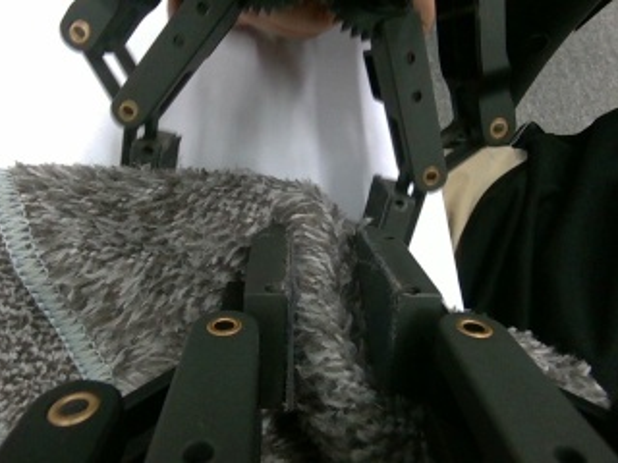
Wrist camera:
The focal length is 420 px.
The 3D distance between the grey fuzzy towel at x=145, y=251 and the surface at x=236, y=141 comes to 8.6 centimetres.
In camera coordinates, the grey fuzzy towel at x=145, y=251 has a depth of 9.4 centimetres.
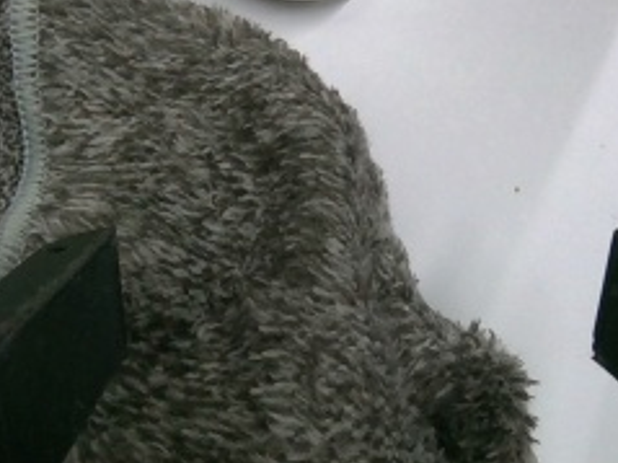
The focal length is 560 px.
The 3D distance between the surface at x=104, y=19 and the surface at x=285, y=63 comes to 4.2 centimetres.
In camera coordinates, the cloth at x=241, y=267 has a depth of 12.3 centimetres.
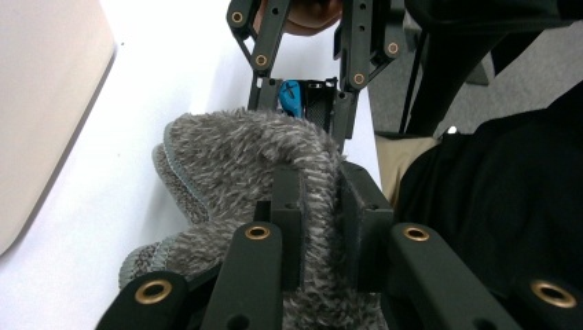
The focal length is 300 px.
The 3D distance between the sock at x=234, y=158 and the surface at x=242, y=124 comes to 1.7 centimetres.
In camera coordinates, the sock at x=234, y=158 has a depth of 12.6 centimetres.
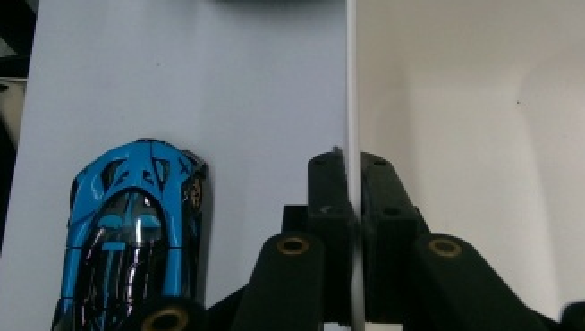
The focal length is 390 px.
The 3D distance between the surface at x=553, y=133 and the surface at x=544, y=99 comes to 2.1 centimetres.
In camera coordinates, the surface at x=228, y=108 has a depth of 24.6 centimetres.
